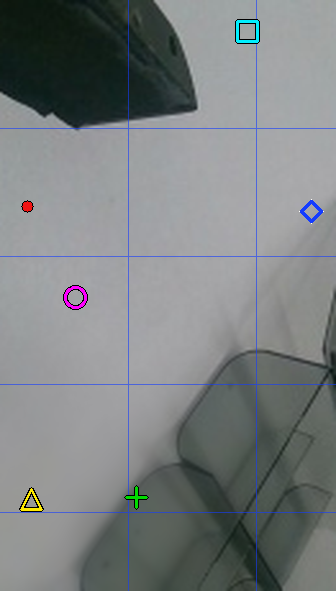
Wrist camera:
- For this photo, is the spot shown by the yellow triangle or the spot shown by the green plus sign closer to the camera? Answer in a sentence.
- I'd say the spot shown by the yellow triangle.
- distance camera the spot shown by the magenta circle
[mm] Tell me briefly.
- Looks like 167 mm.
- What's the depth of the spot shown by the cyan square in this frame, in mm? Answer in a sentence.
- The spot shown by the cyan square sits about 203 mm away.
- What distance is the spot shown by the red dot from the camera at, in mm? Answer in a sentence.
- It's 148 mm away.
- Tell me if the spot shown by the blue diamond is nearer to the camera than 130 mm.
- No
